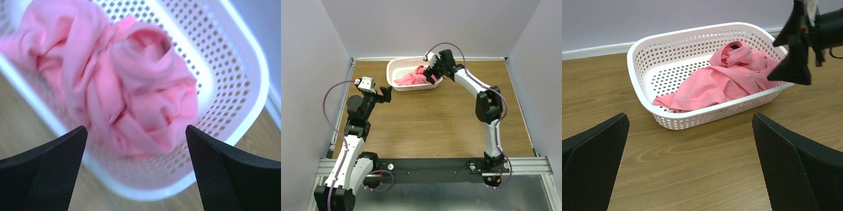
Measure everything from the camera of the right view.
Can you tell me the distance from the gripper's fingers to the basket at column 702, row 116? A rough figure will do. Answer: approximately 27 cm
